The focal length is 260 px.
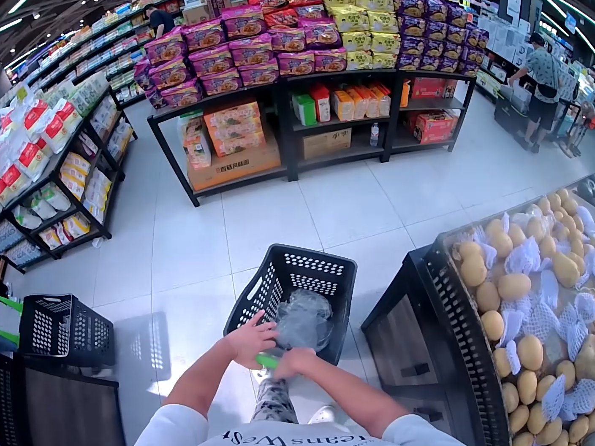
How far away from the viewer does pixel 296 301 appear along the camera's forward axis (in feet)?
4.30

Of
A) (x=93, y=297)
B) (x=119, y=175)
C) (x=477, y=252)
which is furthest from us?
(x=119, y=175)

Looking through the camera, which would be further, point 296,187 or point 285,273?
point 296,187

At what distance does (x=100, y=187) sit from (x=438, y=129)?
2.95 m

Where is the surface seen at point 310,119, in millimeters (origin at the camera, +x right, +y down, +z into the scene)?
(87, -670, 1588)

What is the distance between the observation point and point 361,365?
1.23 metres

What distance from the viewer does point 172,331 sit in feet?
4.47

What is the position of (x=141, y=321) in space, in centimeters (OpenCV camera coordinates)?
(-103.4, 64.4, 141.1)

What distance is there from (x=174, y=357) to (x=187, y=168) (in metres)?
1.26

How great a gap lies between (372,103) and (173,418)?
1.84 meters

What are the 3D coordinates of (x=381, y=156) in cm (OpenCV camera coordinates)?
(69.7, -55.7, 201.9)

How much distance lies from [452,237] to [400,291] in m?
0.28

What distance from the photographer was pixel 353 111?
159.7 centimetres

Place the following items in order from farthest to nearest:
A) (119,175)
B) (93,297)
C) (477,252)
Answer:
(119,175) > (93,297) > (477,252)

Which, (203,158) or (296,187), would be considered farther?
(296,187)

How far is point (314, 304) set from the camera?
4.265 ft

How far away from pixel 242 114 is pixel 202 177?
20.65 inches

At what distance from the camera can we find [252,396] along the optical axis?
110.0 cm

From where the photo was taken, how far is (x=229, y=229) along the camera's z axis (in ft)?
5.84

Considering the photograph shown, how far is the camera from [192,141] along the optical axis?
1.52 meters

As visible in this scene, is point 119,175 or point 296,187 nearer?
point 296,187

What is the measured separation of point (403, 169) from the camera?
195.1cm

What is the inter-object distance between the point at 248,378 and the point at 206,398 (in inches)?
41.90
